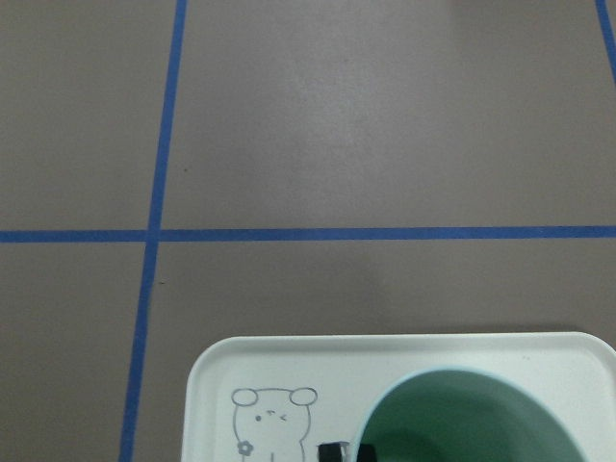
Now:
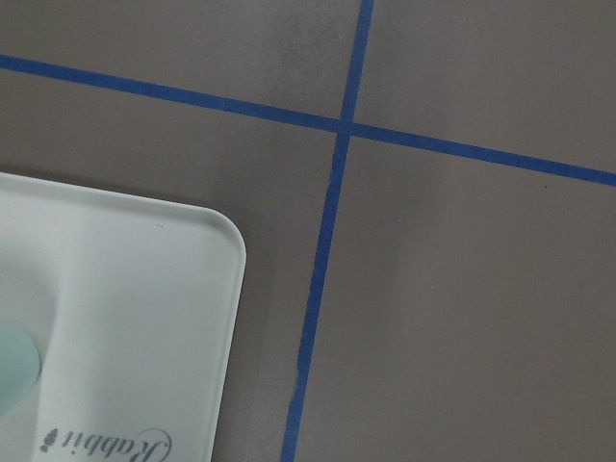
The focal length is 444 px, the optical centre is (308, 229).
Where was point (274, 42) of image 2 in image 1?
[567, 169]
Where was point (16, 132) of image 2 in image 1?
[368, 294]
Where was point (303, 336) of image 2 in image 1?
out of view
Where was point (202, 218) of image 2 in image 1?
[566, 344]
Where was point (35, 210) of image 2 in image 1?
[407, 366]
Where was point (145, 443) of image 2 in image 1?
out of view
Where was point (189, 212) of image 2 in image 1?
[552, 339]
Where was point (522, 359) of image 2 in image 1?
out of view
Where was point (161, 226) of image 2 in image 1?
[529, 359]
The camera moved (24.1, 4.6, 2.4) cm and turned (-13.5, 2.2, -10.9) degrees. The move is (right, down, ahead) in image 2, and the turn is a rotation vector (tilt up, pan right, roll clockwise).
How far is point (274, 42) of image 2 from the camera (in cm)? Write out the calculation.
Match in image 1: (567, 169)
Lens distortion: small
Without the rotation = (567, 169) rotated by (13.5, -2.2, 10.9) degrees = (573, 112)
Parallax in x = 573 − 274 = 299 px
Pixels from centre = 573 − 308 = 265 px
Depth = (focal length × move right − pixels from centre × move ahead) ÷ parallax = (444 × 24.1 − 265 × 2.4) ÷ 299 = (10700.4 − 636) ÷ 299 = 10064.4 ÷ 299 = 33.7 cm
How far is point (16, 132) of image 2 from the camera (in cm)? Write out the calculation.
Match in image 1: (368, 294)
Lens distortion: small
Without the rotation = (368, 294) rotated by (13.5, -2.2, 10.9) degrees = (347, 198)
Parallax in x = 347 − 16 = 331 px
Pixels from centre = 347 − 308 = 39 px
Depth = (focal length × move right − pixels from centre × move ahead) ÷ parallax = (444 × 24.1 − 39 × 2.4) ÷ 331 = (10700.4 − 93.6) ÷ 331 = 10606.8 ÷ 331 = 32.0 cm
